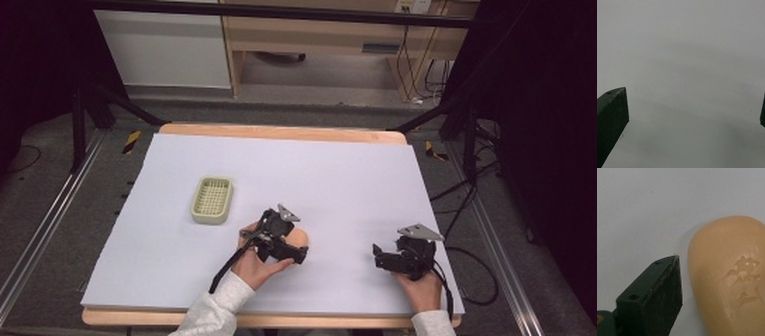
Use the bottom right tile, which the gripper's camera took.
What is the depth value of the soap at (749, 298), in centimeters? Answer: 11.1 cm
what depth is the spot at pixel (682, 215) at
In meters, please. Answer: 0.160 m
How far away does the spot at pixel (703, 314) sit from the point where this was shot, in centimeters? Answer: 12.0 cm
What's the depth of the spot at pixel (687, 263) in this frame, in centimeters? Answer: 14.8 cm
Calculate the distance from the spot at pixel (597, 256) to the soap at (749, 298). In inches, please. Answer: 4.0 in
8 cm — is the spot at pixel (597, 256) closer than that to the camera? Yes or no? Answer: no
